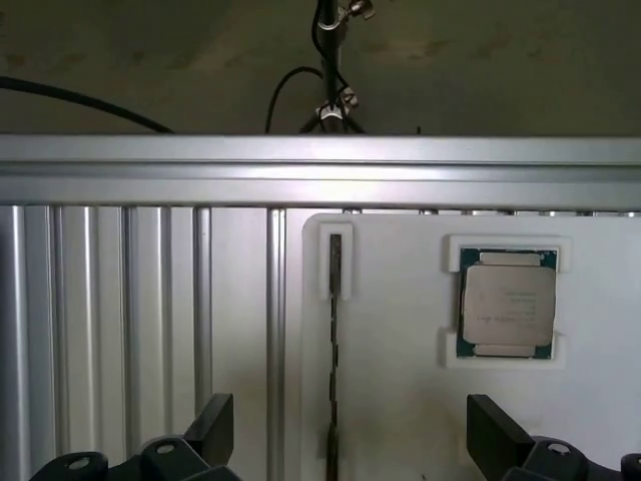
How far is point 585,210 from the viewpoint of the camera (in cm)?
20.2

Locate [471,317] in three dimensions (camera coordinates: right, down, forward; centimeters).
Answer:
(7.2, 3.4, 18.7)

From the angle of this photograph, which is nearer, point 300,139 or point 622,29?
point 300,139

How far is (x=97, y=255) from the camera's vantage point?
0.21 meters

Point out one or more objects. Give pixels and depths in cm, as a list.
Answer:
- white holder [400, 381]: 20.2 cm
- ram [335, 330]: 19.7 cm
- end rail [321, 166]: 20.7 cm
- square silver processor chip [507, 304]: 18.5 cm

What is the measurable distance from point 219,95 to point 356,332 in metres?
1.01

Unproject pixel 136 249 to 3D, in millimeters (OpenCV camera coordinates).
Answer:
(-98, 2, 211)

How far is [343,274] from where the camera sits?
0.590 feet

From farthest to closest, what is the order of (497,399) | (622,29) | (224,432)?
(622,29)
(497,399)
(224,432)

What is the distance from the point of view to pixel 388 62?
1052 millimetres

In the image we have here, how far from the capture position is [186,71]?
1.06 meters

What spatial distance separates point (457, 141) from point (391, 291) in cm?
8.5

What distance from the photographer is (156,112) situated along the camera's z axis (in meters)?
1.06

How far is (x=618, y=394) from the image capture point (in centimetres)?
19.8

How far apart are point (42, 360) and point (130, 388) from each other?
0.169ft

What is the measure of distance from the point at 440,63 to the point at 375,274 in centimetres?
102.5

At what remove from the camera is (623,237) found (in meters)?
0.20

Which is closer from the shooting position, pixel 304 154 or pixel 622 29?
pixel 304 154
